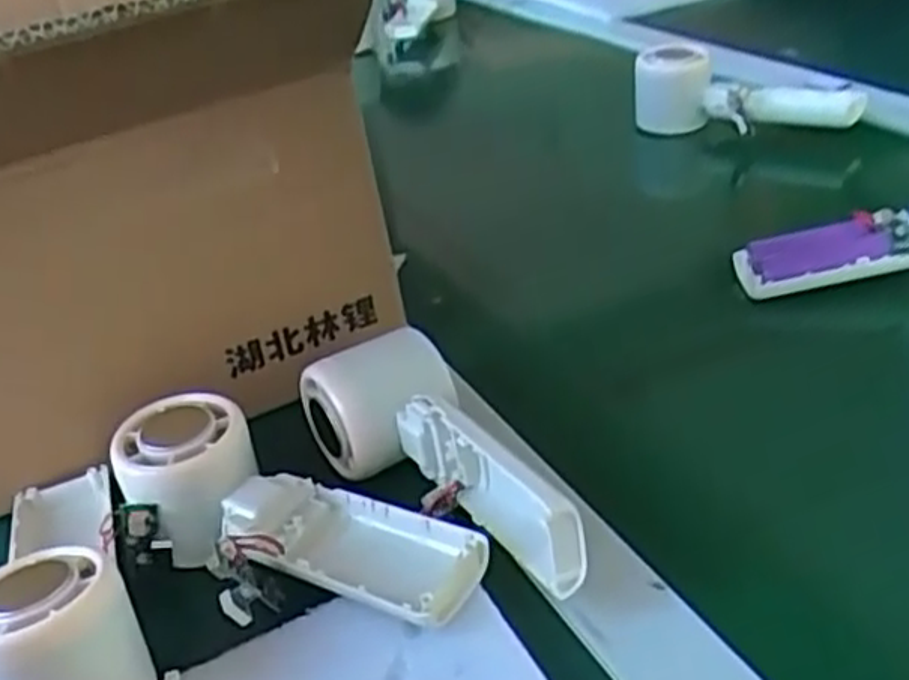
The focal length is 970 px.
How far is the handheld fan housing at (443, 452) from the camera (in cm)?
39.8
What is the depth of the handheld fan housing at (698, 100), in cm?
72.2
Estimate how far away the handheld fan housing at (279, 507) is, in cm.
37.9
